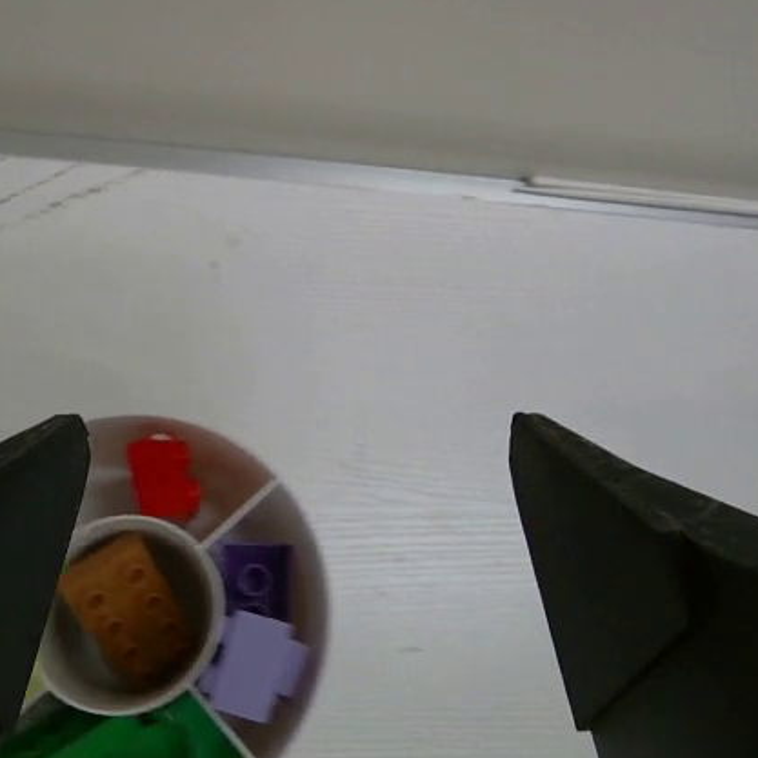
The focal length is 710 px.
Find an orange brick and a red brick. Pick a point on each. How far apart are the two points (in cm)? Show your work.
Orange brick: at (124, 606), depth ≈ 25.4 cm
Red brick: at (164, 473), depth ≈ 27.5 cm
Gap across the image ≈ 4.5 cm
Depth gap = 27.5 - 25.4 = 2.1 cm
Straight-line distance = sqrt(gap across the image^2 + depth gap^2) = sqrt(4.5^2 + 2.1^2) = 5.0 cm
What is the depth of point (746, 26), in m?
0.384
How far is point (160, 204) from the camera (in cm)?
42.1
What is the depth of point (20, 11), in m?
0.368
